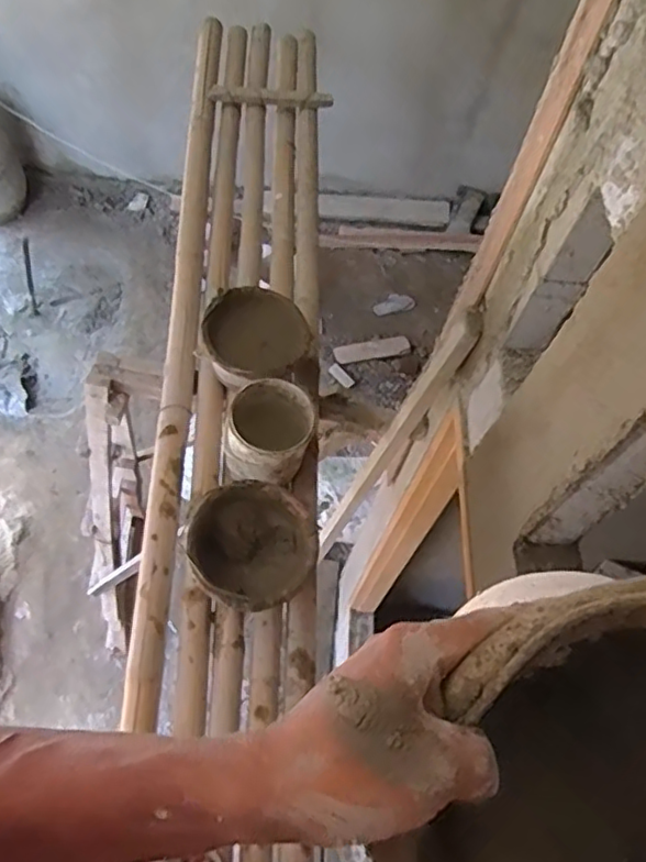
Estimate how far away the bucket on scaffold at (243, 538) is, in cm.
132.6
